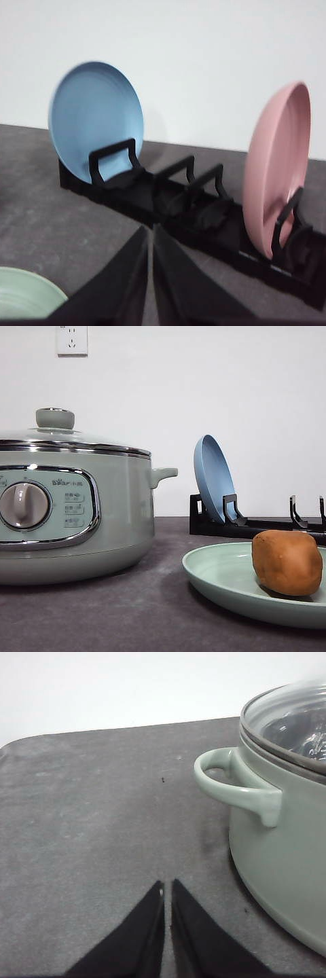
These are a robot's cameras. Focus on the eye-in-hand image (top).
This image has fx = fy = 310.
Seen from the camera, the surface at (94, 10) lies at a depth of 68.6 cm.
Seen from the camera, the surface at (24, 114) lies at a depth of 80.8 cm.
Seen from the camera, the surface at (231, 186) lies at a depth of 56.1 cm.
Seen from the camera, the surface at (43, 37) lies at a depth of 72.7 cm.
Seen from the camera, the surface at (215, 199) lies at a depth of 47.6 cm.
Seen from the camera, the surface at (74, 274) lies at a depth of 33.2 cm.
